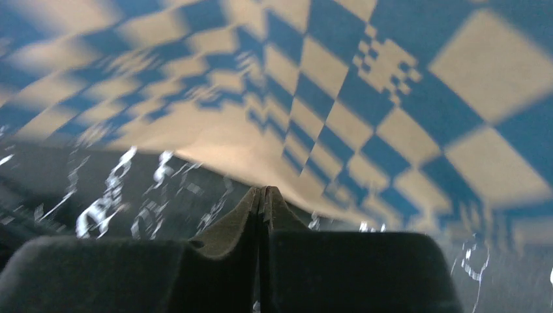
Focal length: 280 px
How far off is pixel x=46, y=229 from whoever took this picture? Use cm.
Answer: 24.5 cm
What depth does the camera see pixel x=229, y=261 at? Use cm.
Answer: 6.0 cm
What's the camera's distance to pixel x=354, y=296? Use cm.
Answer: 3.0 cm
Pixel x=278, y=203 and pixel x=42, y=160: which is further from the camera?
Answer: pixel x=42, y=160
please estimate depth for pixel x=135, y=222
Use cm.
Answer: 23.8 cm
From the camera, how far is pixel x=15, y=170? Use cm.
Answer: 25.7 cm
